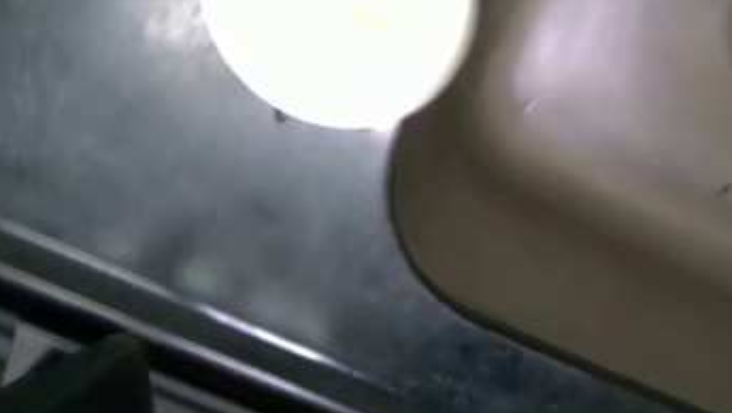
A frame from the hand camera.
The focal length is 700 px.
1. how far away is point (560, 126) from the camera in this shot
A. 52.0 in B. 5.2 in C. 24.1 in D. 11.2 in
D
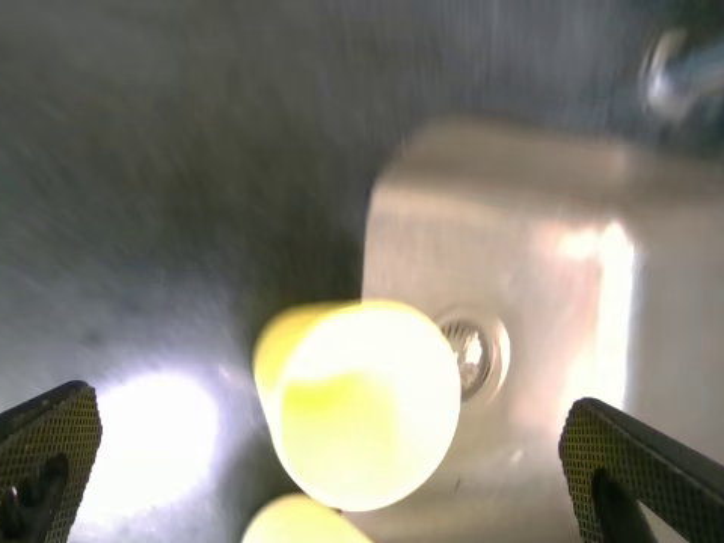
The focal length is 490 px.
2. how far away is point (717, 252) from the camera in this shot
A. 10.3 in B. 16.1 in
B
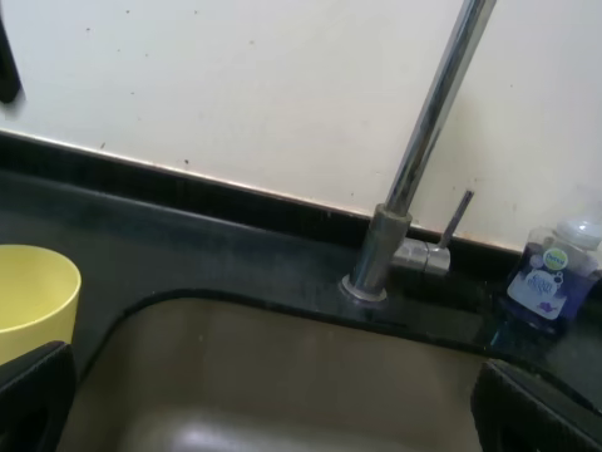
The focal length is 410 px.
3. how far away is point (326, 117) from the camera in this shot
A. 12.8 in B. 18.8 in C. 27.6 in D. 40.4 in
B
